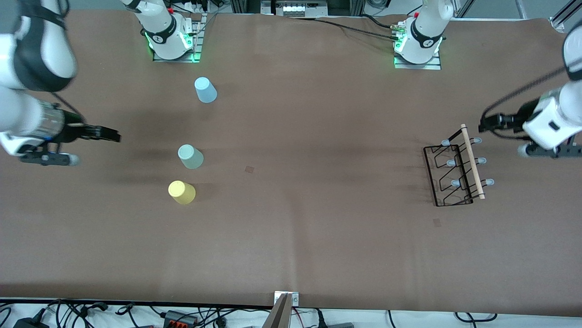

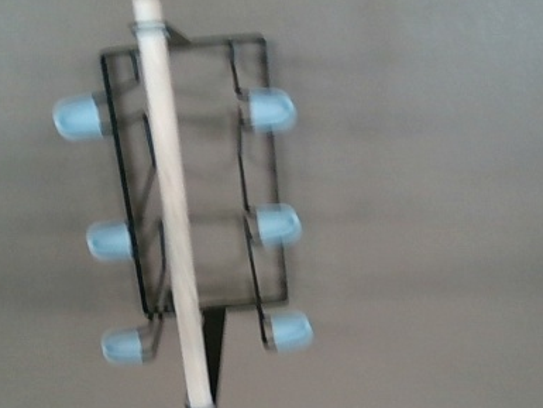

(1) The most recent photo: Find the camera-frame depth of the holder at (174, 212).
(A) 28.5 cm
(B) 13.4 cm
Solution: (A) 28.5 cm
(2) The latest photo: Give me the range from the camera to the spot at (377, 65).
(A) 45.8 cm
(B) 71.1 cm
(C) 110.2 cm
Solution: (A) 45.8 cm
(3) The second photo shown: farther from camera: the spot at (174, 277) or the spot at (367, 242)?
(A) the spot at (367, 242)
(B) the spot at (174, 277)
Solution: (A) the spot at (367, 242)
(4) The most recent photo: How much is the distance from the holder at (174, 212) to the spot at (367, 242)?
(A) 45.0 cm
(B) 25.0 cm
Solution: (B) 25.0 cm
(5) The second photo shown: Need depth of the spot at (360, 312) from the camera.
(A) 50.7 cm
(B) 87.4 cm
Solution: (A) 50.7 cm
